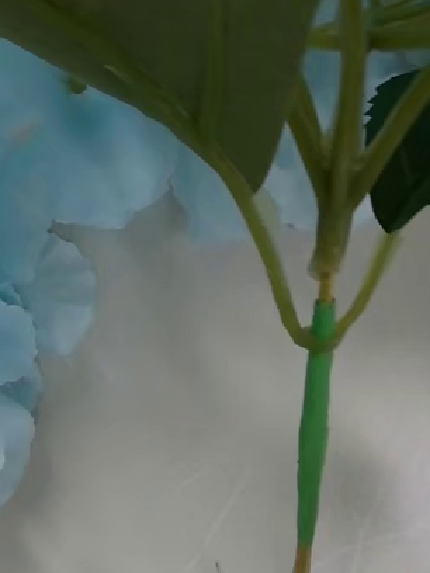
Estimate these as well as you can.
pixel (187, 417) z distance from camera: 6 inches
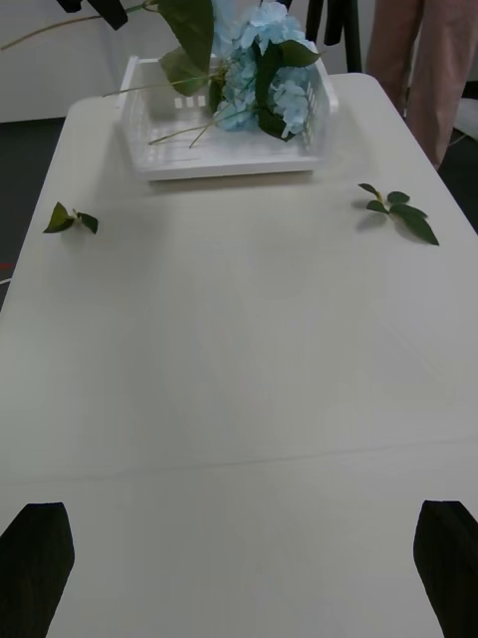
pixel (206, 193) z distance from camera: 27 inches
